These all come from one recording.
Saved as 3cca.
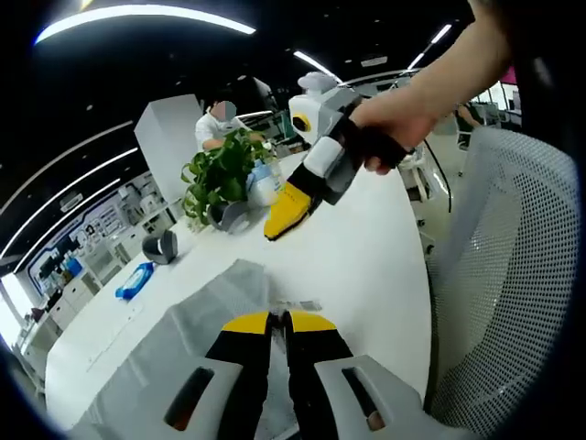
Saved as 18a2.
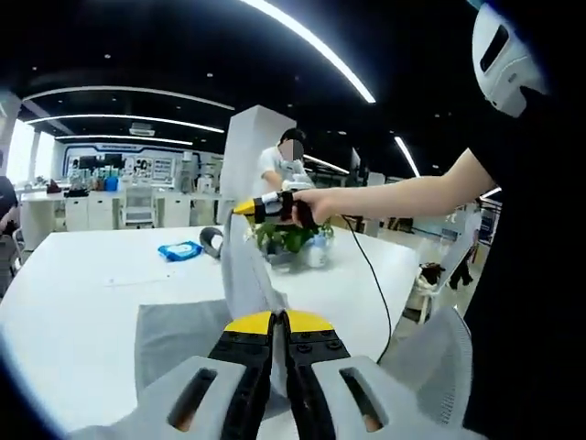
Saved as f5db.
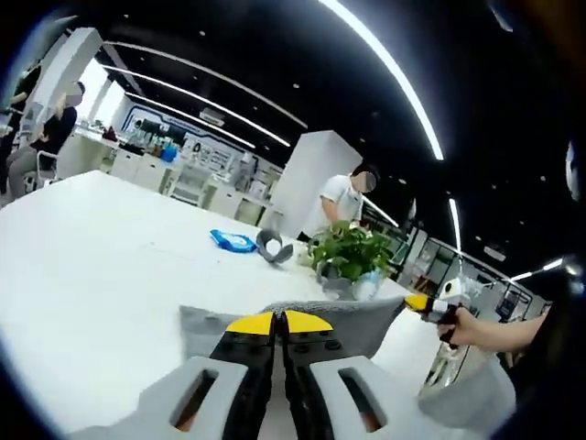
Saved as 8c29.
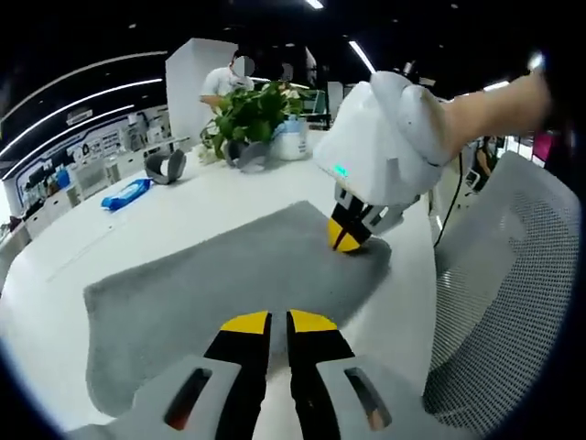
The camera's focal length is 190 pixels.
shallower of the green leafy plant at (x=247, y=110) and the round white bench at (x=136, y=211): The round white bench.
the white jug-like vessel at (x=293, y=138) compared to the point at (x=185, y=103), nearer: The white jug-like vessel at (x=293, y=138).
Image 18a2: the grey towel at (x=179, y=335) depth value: 12.3 inches.
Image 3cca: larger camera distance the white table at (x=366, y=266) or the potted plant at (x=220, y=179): The potted plant.
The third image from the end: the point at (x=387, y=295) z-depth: 24.3 inches.
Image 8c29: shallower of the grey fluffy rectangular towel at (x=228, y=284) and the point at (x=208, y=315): The point at (x=208, y=315).
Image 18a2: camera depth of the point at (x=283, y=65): 83.5 inches.
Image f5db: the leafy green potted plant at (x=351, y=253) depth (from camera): 29.2 inches.
